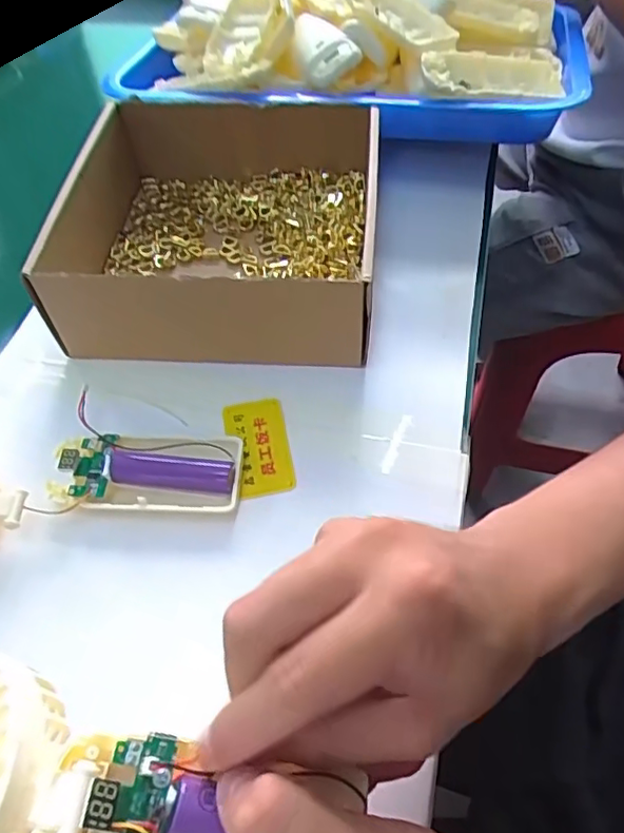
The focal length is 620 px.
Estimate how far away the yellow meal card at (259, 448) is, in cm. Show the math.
Edges: (249, 401), (268, 495)
Physical size ~ 5.6 cm
Apparent size = sqrt((268 - 249)**2 + (495 - 401)**2) = 96 px
Depth = focal length * physical size / apparent size = 620 * 5.6 / 96 = 36.2 cm
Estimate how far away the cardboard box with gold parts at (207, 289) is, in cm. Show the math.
Edges: (22, 267), (374, 265)
Physical size ~ 24.7 cm
Apparent size = sqrt((374 - 22)**2 + (267 - 265)**2) = 352 px
Depth = focal length * physical size / apparent size = 620 * 24.7 / 352 = 43.5 cm
